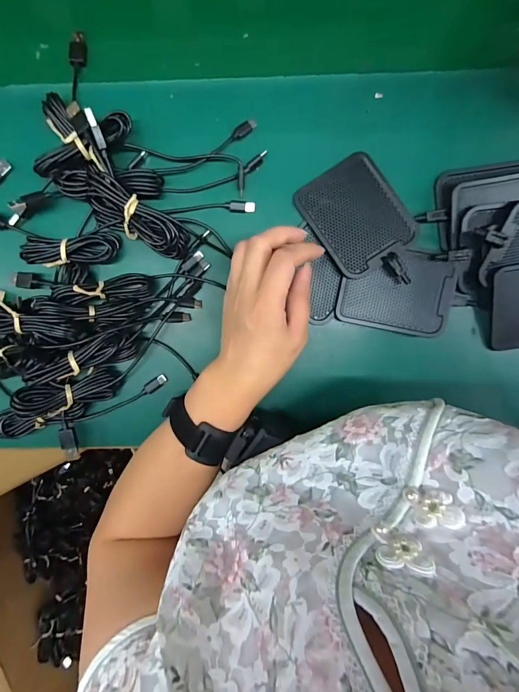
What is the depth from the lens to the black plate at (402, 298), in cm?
32.9
